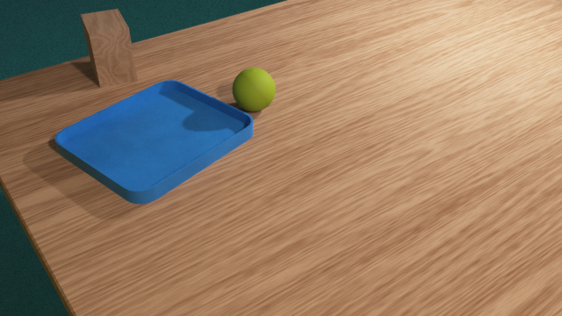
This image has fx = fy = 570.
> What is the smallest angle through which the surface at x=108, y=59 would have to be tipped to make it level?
90°
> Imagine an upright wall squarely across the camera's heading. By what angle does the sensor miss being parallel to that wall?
37°
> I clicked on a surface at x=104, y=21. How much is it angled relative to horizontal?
0°
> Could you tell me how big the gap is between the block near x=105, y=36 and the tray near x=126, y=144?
49 mm
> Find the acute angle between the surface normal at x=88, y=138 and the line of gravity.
0°
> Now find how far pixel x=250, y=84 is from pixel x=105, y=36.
201 mm
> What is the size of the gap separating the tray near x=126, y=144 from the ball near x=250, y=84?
9 mm
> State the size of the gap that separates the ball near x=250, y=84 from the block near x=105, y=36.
148 mm
